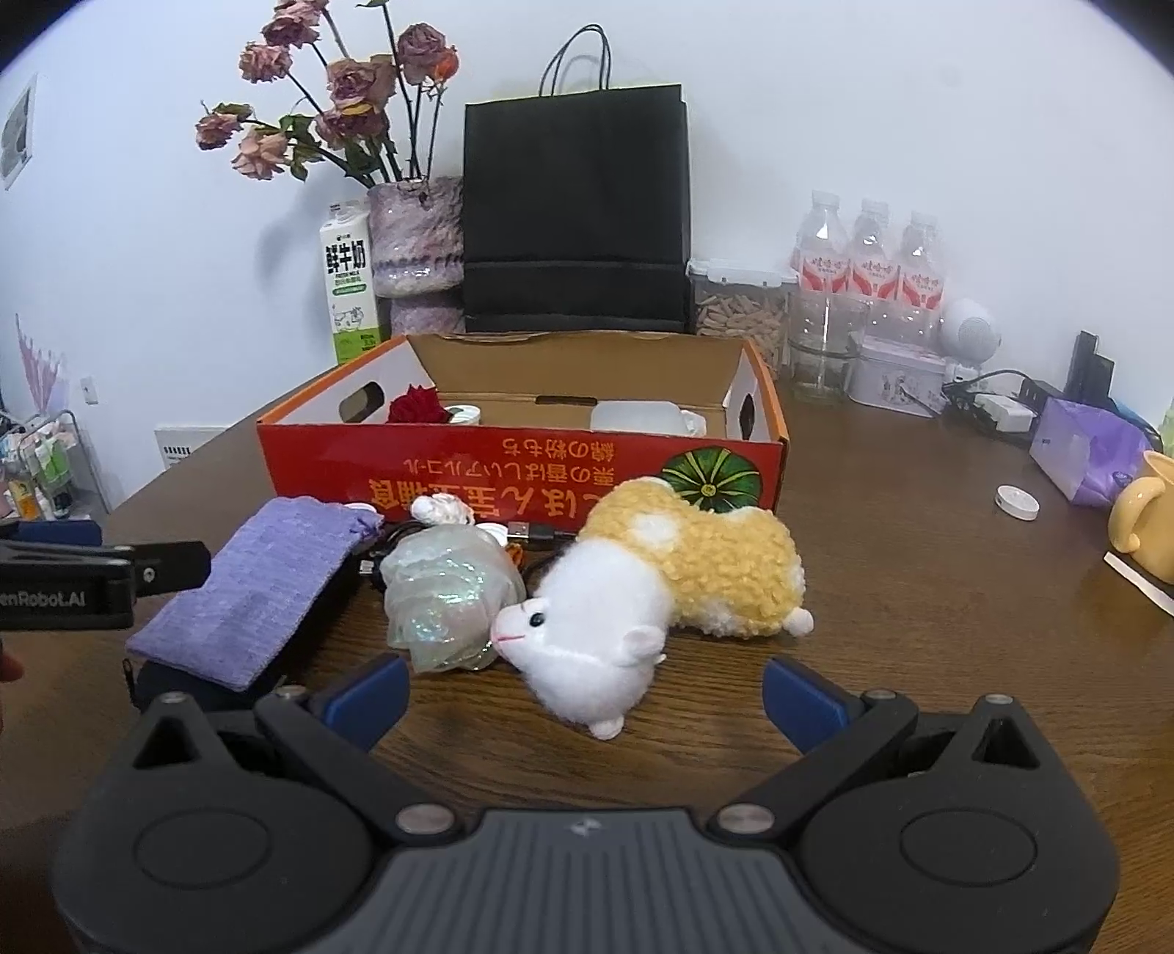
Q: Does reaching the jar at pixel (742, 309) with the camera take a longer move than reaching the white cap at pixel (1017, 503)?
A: yes
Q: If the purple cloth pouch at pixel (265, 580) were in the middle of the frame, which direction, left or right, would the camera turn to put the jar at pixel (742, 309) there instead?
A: right
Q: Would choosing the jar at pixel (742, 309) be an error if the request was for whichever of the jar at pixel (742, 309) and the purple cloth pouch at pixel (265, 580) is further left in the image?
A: yes
